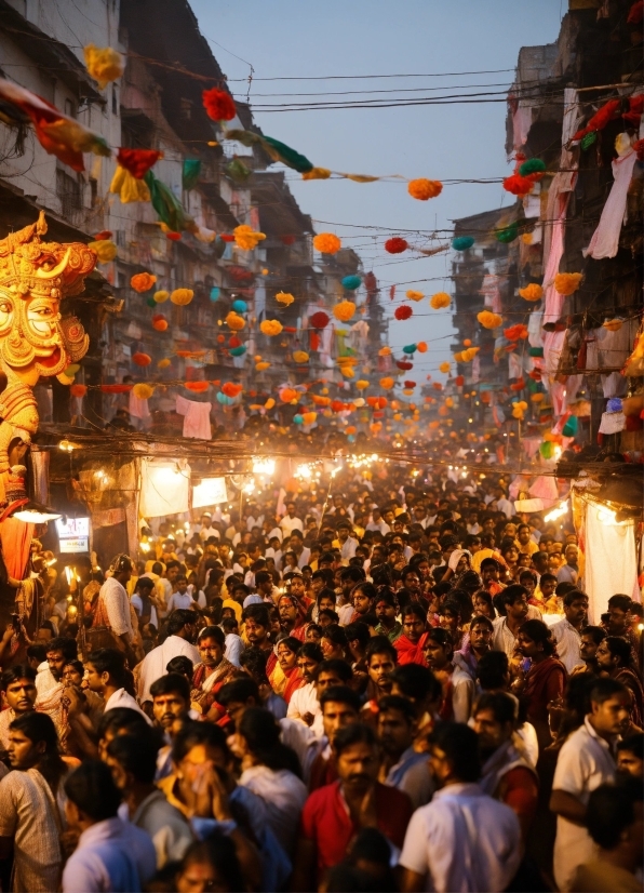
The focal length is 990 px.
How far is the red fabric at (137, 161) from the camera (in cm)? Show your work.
Endpoints: (116, 154), (162, 157)
Real size: about 32.3 cm
Size in the image = sqrt((162 - 116)^2 + (157 - 154)^2) = 46 px
Distance from the camera = focal length * real size / size in the image = 990 * 32.3 / 46 = 695.2 cm
